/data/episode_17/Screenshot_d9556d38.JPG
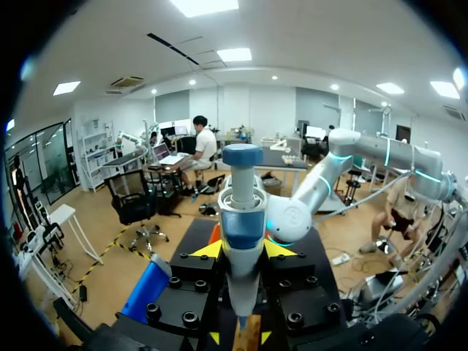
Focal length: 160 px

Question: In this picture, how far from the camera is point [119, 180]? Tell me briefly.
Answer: Approximately 1.11 m.

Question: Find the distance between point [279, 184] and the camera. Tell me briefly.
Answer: Estimated at 2.38 m.

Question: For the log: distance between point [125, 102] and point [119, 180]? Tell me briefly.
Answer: Estimated: 4.53 m.

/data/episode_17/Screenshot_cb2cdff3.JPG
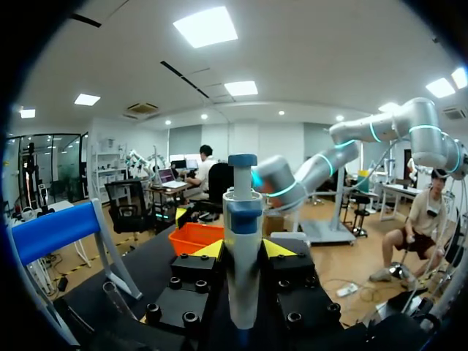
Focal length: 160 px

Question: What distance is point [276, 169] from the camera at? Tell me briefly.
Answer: Roughly 0.43 m.

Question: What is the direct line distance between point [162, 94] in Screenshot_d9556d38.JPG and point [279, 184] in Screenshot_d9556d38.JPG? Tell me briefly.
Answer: ~5.42 m

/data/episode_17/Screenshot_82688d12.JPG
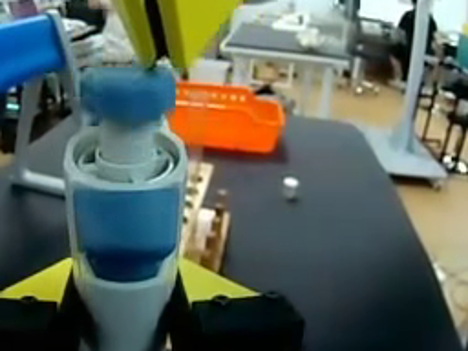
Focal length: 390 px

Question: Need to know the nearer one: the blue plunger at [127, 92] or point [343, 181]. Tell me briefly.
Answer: Should be the blue plunger at [127, 92].

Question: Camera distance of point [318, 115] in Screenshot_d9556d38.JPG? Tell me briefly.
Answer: Estimated at 4.62 m.

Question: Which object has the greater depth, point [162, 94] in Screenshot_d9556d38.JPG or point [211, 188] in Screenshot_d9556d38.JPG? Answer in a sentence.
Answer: Point [162, 94] in Screenshot_d9556d38.JPG is farther.

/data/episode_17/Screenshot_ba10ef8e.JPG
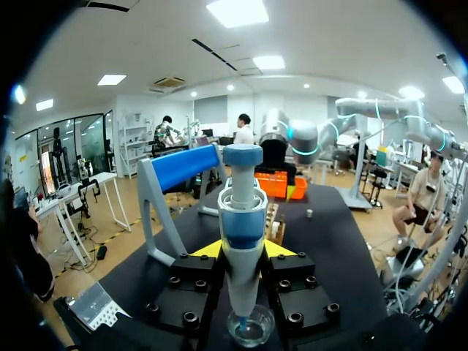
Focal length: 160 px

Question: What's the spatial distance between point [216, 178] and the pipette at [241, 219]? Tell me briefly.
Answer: ~3.12 m

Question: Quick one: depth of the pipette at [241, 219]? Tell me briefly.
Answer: Maybe 0.08 m.

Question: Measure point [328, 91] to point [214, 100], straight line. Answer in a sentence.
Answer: I'd say 4.33 m.

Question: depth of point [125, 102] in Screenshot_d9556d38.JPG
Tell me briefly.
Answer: 3.56 m or so.

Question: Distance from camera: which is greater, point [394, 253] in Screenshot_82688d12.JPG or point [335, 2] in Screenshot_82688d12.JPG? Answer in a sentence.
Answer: Point [335, 2] in Screenshot_82688d12.JPG lies farther out.

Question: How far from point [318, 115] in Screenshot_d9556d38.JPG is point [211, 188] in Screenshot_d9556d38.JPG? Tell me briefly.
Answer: About 4.70 m apart.

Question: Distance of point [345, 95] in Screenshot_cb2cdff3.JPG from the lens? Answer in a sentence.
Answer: The camera is 2.42 m from point [345, 95] in Screenshot_cb2cdff3.JPG.

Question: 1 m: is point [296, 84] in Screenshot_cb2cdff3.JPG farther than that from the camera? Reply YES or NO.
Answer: YES

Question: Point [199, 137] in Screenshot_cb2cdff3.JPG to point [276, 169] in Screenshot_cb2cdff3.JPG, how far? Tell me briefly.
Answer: Somewhere around 5.75 m.

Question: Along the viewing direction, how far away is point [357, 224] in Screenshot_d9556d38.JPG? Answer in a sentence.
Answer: It's about 1.81 m away.

